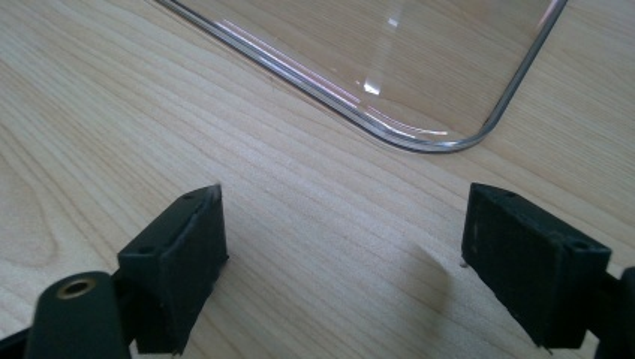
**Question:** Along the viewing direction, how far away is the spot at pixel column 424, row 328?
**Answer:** Approximately 10.1cm.

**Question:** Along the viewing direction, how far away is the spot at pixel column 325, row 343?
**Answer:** Approximately 9.6cm.

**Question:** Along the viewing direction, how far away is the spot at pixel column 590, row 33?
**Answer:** Approximately 20.3cm.

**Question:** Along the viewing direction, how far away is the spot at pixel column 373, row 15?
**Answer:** Approximately 18.4cm.

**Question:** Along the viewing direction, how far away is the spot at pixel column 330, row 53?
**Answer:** Approximately 16.2cm.

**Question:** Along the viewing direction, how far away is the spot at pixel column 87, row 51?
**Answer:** Approximately 14.4cm.

